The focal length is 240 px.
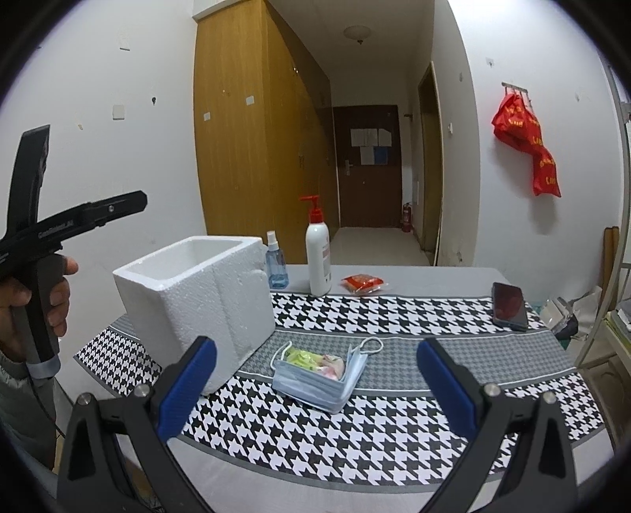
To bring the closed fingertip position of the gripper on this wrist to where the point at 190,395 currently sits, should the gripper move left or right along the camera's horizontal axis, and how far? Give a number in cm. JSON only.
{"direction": "left", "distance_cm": 5.0}

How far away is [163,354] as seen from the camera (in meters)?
0.27

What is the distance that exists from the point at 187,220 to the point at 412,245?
2.62 meters

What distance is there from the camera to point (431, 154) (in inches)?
89.82

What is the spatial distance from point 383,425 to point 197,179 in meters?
1.84

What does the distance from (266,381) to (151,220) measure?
1356 mm

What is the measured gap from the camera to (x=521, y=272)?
1136 millimetres

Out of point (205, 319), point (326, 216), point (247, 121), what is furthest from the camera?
point (326, 216)

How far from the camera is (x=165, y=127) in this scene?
1.15 metres

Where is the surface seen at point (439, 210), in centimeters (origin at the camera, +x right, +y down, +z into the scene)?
(141.6, -66.6, 247.1)

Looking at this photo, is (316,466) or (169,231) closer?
(316,466)

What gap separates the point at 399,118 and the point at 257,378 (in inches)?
157.58

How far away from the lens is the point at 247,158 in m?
1.43

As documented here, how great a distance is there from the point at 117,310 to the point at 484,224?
82.47 inches

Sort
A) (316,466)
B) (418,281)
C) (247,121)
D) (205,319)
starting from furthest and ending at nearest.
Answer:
(247,121), (418,281), (205,319), (316,466)

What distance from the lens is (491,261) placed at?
1.18m

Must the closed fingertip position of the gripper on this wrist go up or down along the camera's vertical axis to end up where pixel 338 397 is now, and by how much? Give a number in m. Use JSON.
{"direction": "down", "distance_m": 0.102}

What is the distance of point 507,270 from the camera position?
1.17m

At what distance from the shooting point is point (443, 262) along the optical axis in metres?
1.91

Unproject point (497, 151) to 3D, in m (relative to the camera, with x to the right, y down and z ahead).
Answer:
(1.007, -0.648, 0.936)

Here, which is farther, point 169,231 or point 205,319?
point 169,231

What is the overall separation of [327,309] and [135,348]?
38.5cm

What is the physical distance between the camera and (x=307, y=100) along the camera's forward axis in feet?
6.80

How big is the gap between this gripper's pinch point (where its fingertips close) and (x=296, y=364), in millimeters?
174

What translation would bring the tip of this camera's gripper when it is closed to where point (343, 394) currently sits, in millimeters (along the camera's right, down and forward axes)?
(29, 99, 108)

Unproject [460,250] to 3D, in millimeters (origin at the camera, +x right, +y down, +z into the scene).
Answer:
(1004, -126, 1465)

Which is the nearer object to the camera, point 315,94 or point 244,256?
point 244,256
